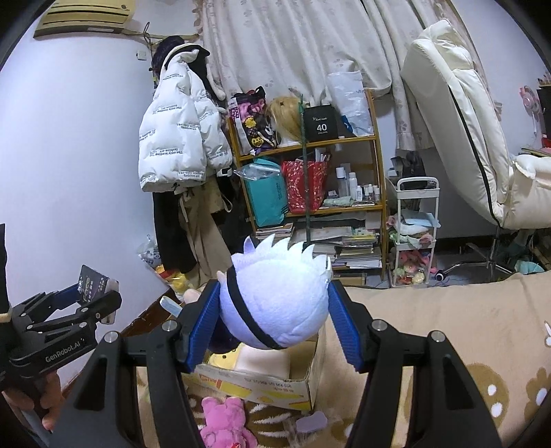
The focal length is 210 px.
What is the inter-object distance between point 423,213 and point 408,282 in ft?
1.154

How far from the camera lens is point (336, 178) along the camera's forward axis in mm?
1038

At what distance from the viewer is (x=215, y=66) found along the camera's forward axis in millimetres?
960

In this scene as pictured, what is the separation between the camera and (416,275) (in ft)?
2.857

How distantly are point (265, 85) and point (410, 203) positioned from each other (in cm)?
100.9

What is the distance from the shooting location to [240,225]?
4.003 feet

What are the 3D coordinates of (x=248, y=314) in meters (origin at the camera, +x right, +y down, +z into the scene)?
(-0.013, 0.043, 0.099)

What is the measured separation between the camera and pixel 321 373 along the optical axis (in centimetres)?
28.0

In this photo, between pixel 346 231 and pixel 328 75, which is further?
pixel 346 231

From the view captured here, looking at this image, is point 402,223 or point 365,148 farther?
point 365,148

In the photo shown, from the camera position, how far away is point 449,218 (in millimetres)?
1026

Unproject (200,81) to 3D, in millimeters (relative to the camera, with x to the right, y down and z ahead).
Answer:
(-376, -748, 843)

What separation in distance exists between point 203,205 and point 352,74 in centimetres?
99.5

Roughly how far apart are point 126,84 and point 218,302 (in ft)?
4.959

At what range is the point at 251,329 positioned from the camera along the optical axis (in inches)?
3.90

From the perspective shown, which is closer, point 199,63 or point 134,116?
point 199,63

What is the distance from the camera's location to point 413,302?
0.362 metres
